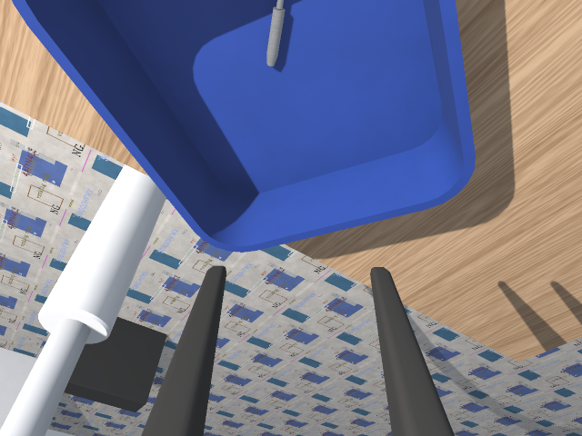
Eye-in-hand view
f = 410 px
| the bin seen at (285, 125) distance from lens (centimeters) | 32.7 |
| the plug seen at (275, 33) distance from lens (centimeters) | 27.0 |
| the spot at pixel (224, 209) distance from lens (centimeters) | 35.6 |
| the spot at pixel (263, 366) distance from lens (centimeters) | 267.2 |
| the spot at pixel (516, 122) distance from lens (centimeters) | 31.7 |
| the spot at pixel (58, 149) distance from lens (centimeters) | 154.0 |
